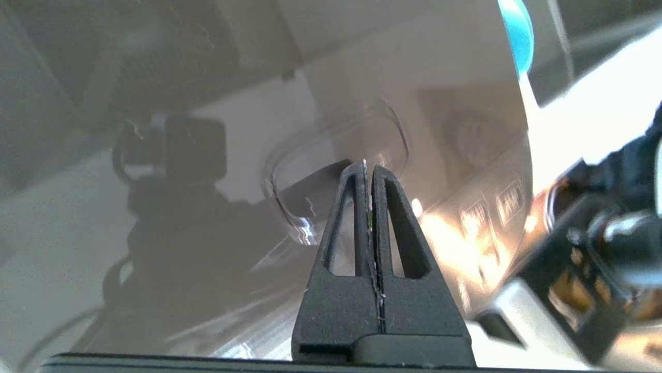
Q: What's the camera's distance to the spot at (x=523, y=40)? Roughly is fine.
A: It's about 38cm away.
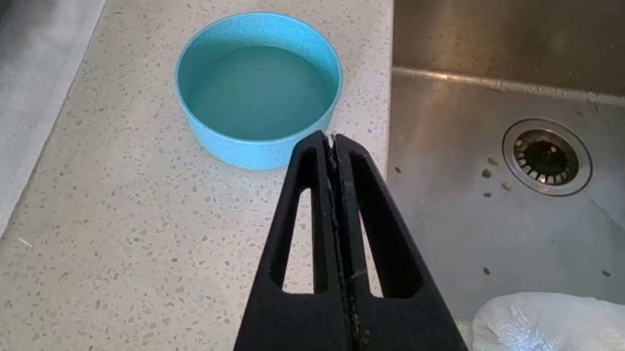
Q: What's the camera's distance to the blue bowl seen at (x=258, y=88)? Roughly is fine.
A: It's about 36cm away.
